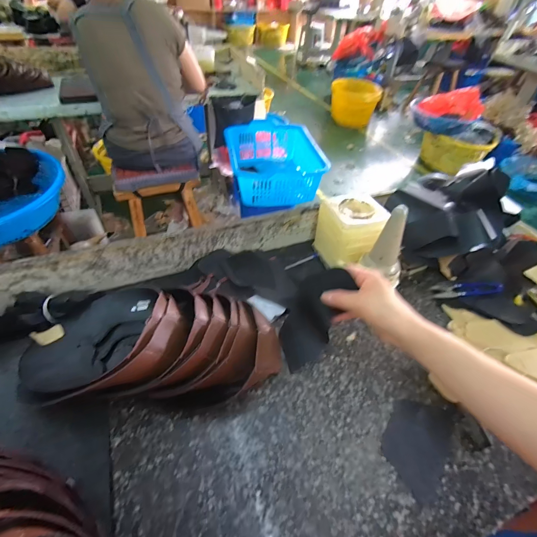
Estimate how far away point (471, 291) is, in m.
0.544
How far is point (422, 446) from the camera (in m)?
0.382
